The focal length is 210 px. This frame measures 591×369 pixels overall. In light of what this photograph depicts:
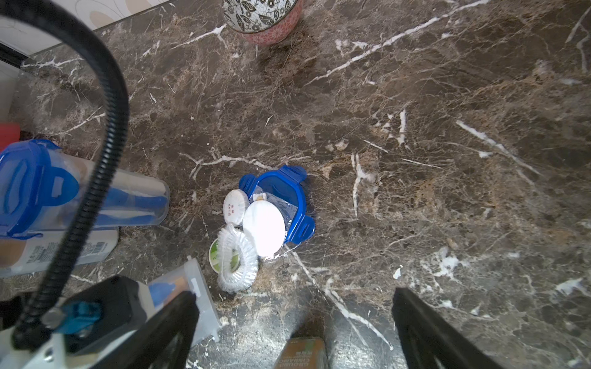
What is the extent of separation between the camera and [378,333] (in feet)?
0.701

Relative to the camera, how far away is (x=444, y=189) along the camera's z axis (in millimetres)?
219

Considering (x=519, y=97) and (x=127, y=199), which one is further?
(x=127, y=199)

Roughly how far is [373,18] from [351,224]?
0.839 ft

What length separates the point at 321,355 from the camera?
20.4cm

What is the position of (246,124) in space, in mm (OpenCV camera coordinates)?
(-71, -81, 304)

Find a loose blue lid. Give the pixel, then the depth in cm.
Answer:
(289,188), 24.2 cm

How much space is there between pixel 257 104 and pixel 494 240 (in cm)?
31.5

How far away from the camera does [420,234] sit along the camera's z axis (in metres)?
0.218

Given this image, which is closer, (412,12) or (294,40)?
(412,12)

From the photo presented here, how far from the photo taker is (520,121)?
0.210 m

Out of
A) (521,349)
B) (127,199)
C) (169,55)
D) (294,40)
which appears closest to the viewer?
(521,349)

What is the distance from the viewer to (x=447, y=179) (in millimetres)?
219

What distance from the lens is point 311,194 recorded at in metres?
0.259

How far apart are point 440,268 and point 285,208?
0.552 ft

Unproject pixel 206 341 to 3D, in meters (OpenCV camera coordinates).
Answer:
(-0.114, 0.190, 0.265)

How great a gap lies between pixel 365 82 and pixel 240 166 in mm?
197

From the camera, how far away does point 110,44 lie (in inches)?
17.14
